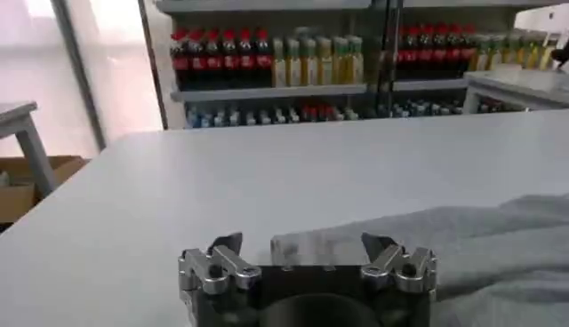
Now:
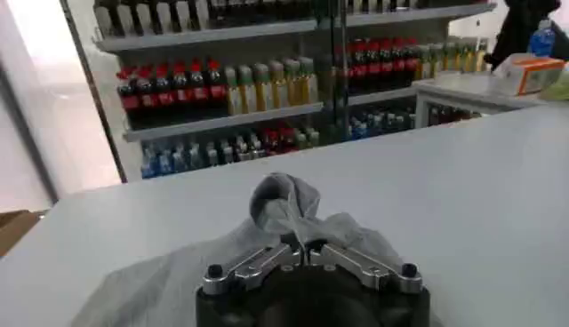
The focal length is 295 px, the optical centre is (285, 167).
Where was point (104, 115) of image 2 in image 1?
[157, 73]
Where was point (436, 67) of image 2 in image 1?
[493, 60]
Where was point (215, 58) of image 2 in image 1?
[265, 28]
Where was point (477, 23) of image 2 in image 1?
[550, 16]
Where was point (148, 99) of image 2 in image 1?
[198, 63]
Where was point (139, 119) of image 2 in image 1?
[186, 81]
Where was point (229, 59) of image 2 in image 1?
[279, 31]
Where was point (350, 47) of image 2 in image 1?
[403, 30]
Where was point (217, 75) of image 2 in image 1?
[265, 45]
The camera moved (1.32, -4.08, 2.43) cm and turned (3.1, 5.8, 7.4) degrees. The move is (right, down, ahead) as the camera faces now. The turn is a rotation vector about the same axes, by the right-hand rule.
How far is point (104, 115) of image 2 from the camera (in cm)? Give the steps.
Same point in image 1: (157, 73)
Lens distortion: small
With the camera's turn undone = (157, 73) rotated by (-3.1, -5.8, -7.4) degrees = (111, 106)
Shift in y = 106 - 115 = -9 px, too small to triangulate
Depth: about 109.0 cm
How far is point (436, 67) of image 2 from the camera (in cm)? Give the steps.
Same point in image 1: (493, 60)
Lens distortion: small
With the camera's turn undone = (493, 60) rotated by (-3.1, -5.8, -7.4) degrees = (435, 62)
Shift in y = 62 - 67 = -5 px, too small to triangulate
Depth: about 150.2 cm
